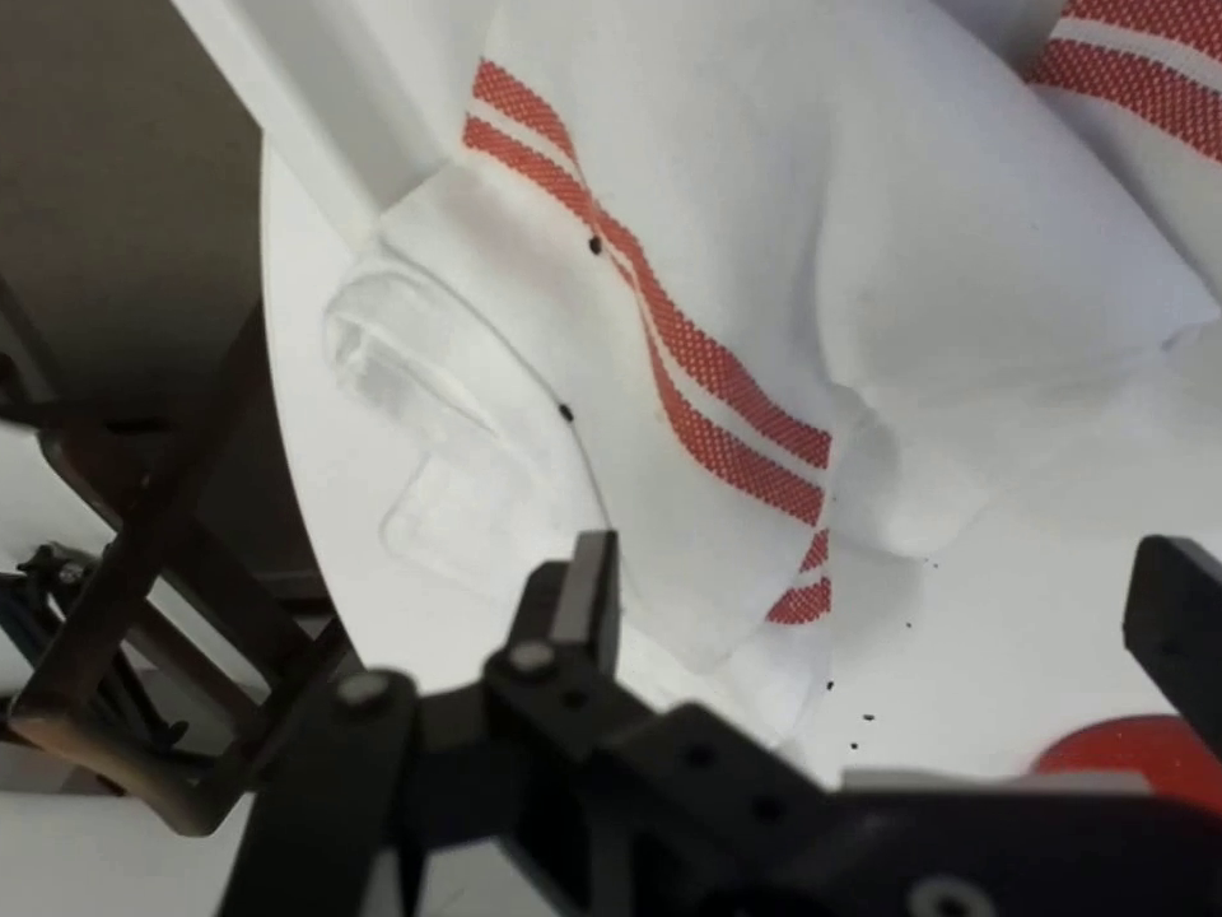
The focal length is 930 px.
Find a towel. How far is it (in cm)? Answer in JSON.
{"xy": [606, 291], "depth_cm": 25.0}
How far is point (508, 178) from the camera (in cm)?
23.6
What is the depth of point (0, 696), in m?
1.11
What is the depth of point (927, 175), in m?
0.19
